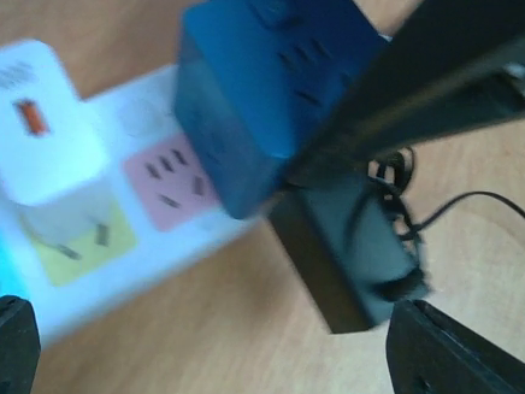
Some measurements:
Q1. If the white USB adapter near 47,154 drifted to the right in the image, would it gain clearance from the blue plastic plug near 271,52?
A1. no

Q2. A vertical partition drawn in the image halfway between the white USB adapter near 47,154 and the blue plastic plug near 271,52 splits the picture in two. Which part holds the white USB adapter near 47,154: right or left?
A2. left

